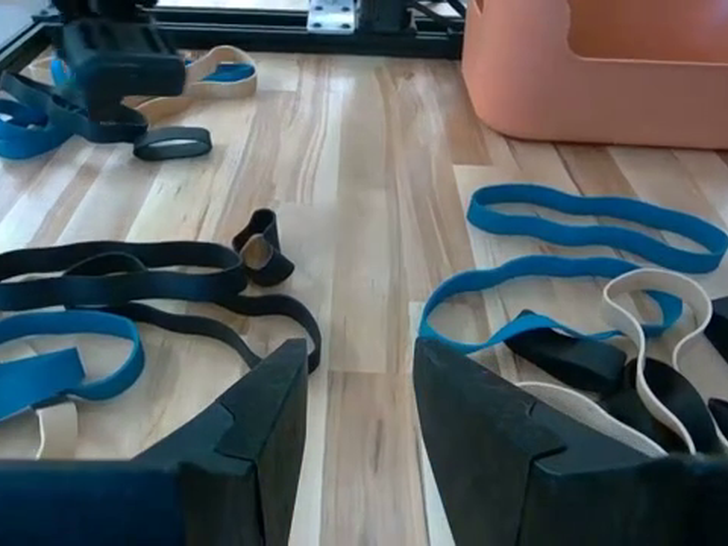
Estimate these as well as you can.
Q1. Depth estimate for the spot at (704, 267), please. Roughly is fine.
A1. approx. 32 cm

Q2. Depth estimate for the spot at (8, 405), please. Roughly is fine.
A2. approx. 20 cm

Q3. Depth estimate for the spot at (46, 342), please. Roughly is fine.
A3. approx. 24 cm

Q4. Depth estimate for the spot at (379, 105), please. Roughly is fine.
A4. approx. 45 cm

